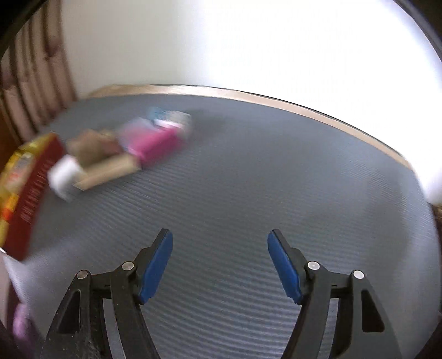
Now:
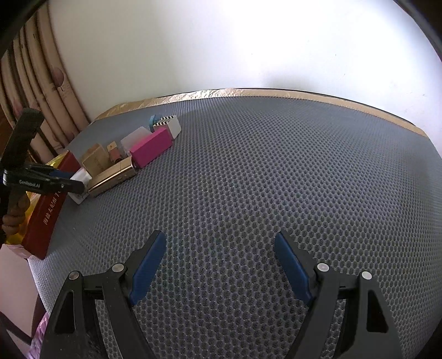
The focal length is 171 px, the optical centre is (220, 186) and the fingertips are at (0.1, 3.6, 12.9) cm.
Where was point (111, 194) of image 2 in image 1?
[103, 190]
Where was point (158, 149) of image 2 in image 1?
[161, 148]
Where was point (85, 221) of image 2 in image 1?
[72, 218]
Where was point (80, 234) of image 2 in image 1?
[67, 233]
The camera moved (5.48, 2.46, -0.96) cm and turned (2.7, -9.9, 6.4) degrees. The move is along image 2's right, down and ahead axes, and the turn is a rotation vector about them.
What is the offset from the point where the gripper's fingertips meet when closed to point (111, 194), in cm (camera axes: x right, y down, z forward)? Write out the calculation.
In image 1: (103, 190)
Lens distortion: too large to triangulate
Depth by eye ≈ 20.4 cm
Right of the camera ≈ -15.3 cm
Down from the camera ≈ 1.1 cm
From the fingertips = (right, down, depth) - fingertips = (-15.3, 1.1, 20.4) - (0.1, 3.6, 12.9) = (-15.4, -2.5, 7.5) cm
Would the fingertips close on that exact spot? no
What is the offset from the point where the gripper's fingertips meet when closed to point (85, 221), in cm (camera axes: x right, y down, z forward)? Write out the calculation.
In image 1: (72, 218)
Lens distortion: too large to triangulate
Depth by eye ≈ 18.3 cm
Right of the camera ≈ -19.3 cm
Down from the camera ≈ 4.9 cm
From the fingertips = (right, down, depth) - fingertips = (-19.3, 4.9, 18.3) - (0.1, 3.6, 12.9) = (-19.4, 1.3, 5.4) cm
Would the fingertips close on that exact spot? no
